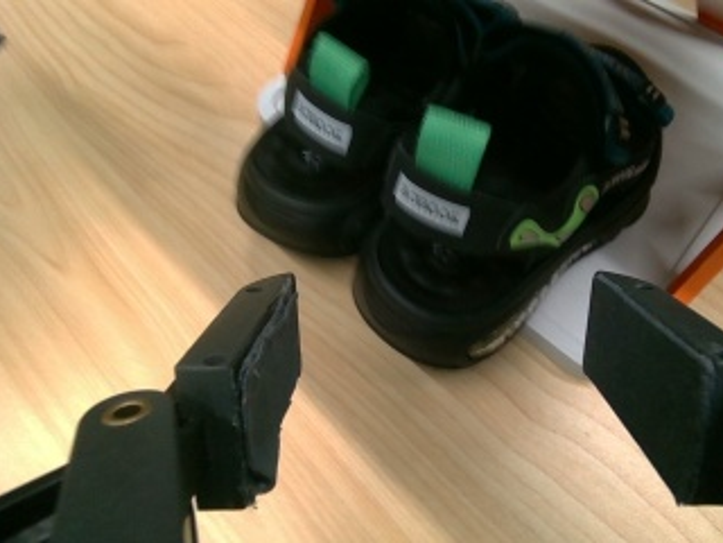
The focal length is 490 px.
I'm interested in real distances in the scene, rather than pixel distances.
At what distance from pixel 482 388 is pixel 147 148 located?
21.9cm

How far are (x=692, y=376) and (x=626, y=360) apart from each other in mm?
18

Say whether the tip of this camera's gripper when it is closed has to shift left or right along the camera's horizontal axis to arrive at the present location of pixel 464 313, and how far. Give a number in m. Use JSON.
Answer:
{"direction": "right", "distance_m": 0.021}

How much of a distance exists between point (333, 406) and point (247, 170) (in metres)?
0.11

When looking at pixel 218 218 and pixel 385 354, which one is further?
pixel 218 218

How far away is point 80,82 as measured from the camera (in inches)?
12.07

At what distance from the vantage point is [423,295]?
188 mm

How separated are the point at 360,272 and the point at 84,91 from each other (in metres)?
0.22

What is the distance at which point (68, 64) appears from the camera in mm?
314

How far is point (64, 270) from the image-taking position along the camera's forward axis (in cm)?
24.6

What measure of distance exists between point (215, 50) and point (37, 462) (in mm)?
247

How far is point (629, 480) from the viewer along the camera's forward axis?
0.633ft

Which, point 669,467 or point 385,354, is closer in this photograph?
point 669,467

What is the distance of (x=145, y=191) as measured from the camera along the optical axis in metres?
0.27

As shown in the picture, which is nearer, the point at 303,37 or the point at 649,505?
the point at 649,505

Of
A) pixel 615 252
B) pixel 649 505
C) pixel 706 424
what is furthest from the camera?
pixel 615 252

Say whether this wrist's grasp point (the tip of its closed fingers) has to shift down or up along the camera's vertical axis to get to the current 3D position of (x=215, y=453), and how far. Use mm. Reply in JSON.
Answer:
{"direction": "down", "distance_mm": 19}

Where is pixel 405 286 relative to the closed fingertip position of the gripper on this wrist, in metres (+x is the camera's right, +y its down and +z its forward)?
(-0.001, -0.001, 0.080)

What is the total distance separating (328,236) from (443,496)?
0.12 m

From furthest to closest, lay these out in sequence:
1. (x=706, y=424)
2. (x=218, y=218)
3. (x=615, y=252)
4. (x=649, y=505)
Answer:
(x=218, y=218) → (x=615, y=252) → (x=649, y=505) → (x=706, y=424)

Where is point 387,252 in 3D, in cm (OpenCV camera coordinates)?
(1.1, -0.8, 19.9)

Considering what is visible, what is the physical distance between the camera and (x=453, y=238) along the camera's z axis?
16.7 centimetres

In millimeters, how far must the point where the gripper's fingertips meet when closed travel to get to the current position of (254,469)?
55

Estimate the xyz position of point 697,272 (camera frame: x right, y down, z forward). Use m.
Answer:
(0.137, 0.000, 0.189)

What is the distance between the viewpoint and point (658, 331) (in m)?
0.07

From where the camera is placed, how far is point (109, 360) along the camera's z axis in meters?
0.22

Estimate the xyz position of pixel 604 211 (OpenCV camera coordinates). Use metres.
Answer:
(0.106, -0.026, 0.206)
